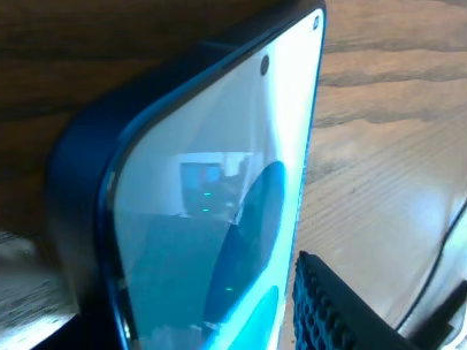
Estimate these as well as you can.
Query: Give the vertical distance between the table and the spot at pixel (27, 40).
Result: Relative to the table, the height of the spot at pixel (27, 40) is 0.000 m.
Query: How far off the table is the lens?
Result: The camera is 0.063 m above the table.
